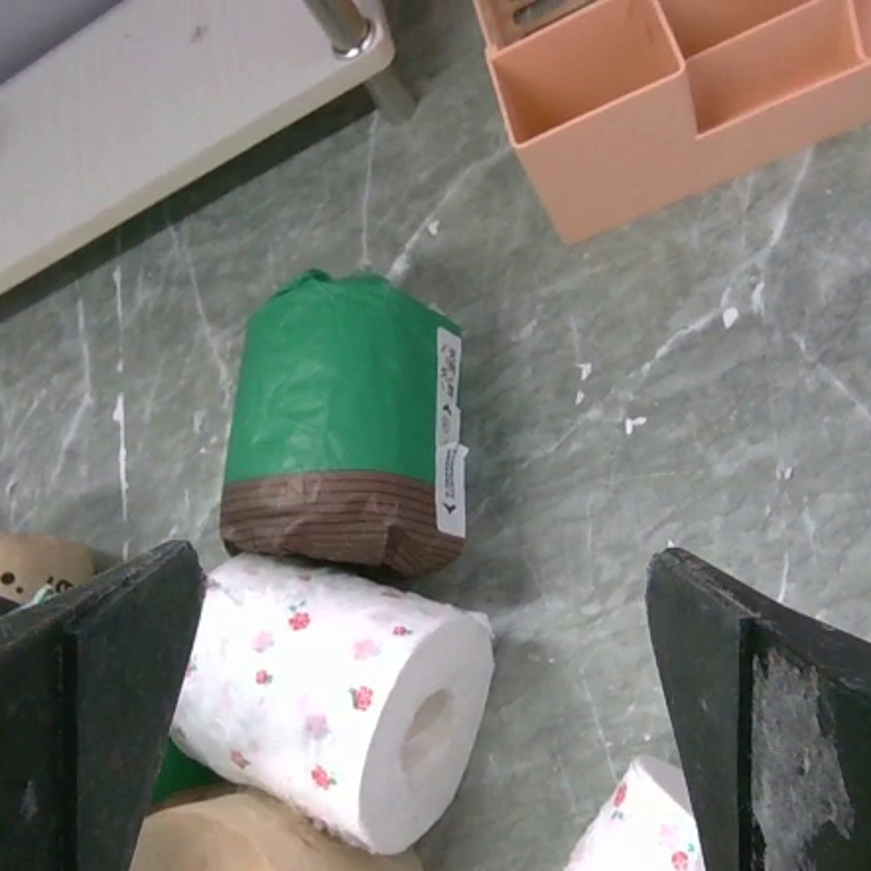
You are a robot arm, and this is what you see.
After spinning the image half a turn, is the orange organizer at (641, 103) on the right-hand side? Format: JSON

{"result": "no"}

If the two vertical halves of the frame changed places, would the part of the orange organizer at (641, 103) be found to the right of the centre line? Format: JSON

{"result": "no"}

